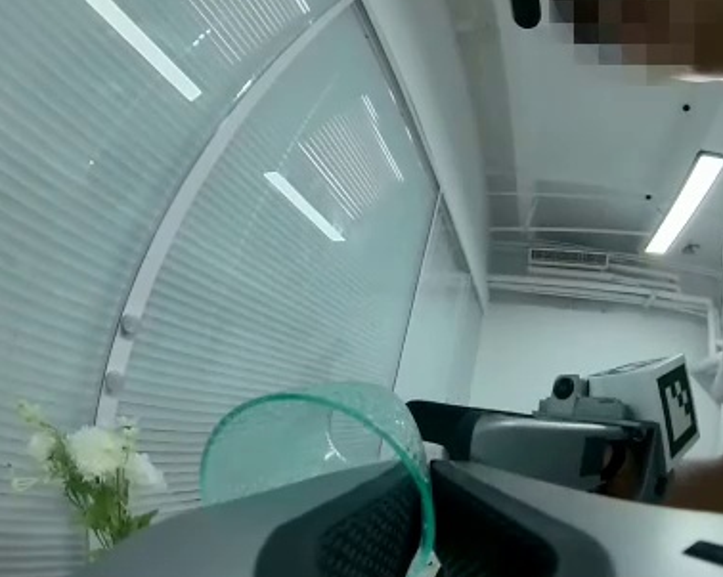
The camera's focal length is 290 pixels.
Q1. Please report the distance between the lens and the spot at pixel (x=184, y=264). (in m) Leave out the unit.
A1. 0.53

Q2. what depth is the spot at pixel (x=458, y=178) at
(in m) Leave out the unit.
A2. 1.93

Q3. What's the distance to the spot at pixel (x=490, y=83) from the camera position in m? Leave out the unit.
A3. 1.98

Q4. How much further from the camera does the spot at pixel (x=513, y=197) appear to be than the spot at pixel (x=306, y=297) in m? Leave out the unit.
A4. 2.07

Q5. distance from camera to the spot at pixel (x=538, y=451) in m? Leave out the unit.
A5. 0.09

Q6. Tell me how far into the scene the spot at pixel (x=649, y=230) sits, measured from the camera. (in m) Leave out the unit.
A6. 2.32

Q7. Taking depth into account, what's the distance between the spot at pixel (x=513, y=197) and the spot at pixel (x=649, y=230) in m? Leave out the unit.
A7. 1.72

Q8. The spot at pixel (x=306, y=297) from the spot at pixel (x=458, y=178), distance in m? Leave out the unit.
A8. 1.61

